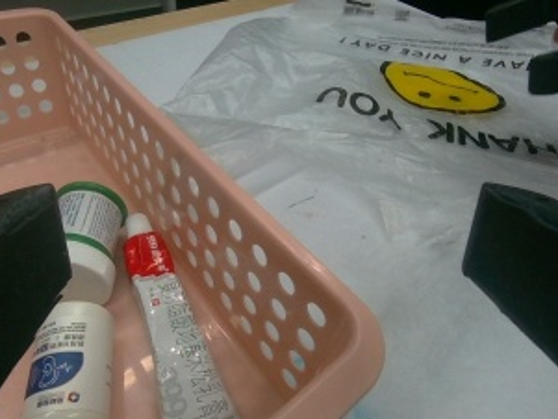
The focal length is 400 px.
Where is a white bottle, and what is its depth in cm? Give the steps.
Pixel: (65, 418)
Endpoints: (31, 372), (110, 376)
Size in pixels = √((110 - 31)² + (376 - 372)²) = 79 px
Real size ≈ 2.9 cm
Distance = focal length · real size / size in pixels = 400 · 2.9 / 79 = 14.7 cm
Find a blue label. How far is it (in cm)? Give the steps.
Pixel: (54, 368)
Endpoints: (30, 379), (82, 360)
Size in pixels = √((82 - 30)² + (379 - 360)²) = 55 px
Real size ≈ 2.0 cm
Distance = focal length · real size / size in pixels = 400 · 2.0 / 55 = 14.5 cm
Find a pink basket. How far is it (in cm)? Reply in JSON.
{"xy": [39, 117], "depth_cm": 29.0}
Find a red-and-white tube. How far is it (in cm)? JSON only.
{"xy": [199, 410], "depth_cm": 16.3}
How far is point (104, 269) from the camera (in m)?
0.18
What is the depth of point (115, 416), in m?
0.17
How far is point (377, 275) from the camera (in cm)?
23.2
